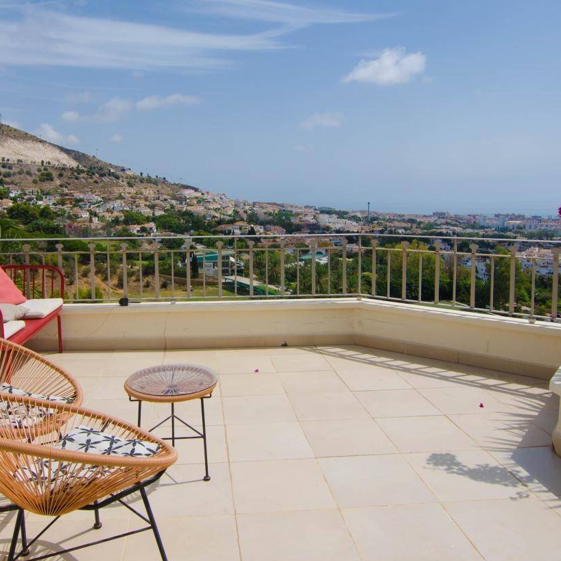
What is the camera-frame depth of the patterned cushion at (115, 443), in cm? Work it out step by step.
Opposite edges: (62, 436), (159, 450)
Physical size parallel to the image plane ≈ 39.1 cm
Size in the image = √((159 − 62)² + (450 − 436)²) = 98 px
Focal length ≈ 480 px
Depth = focal length × physical size / size in the image = 480 × 39.1 / 98 = 191.5 cm
